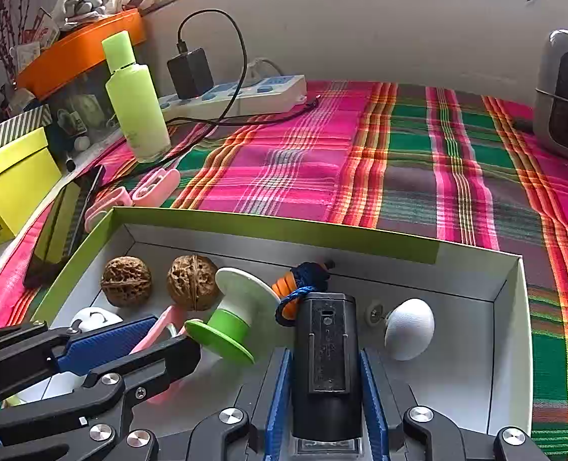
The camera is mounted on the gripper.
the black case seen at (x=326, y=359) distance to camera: 10 cm
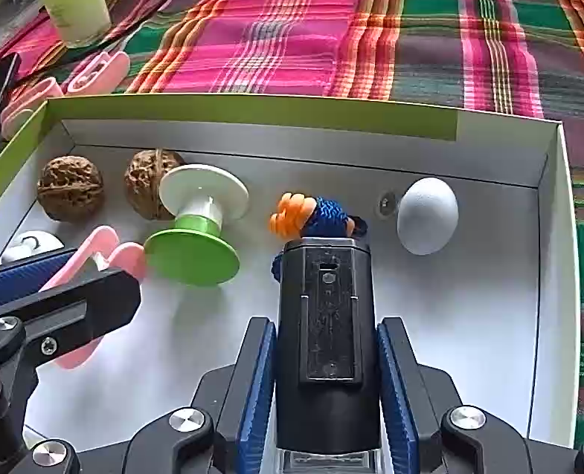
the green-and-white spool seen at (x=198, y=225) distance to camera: 15 cm
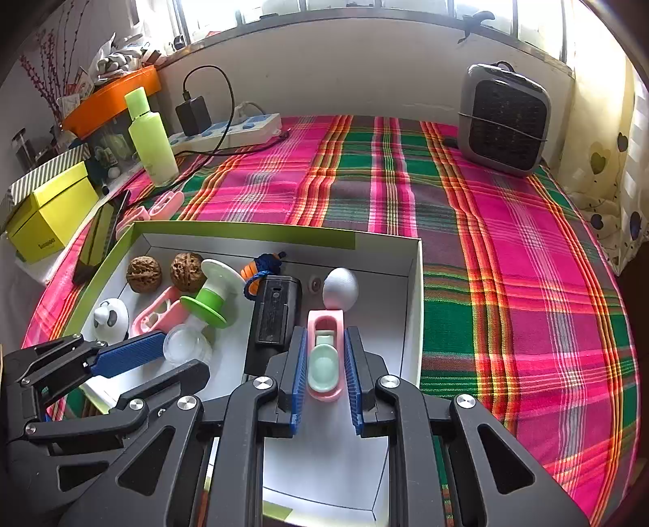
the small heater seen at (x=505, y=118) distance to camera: 18 cm
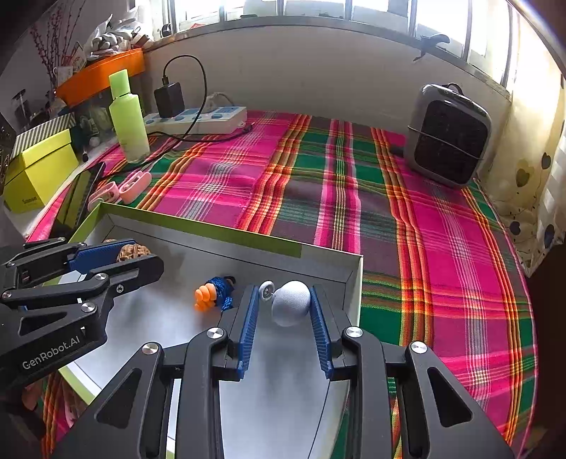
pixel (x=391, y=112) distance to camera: 37 cm
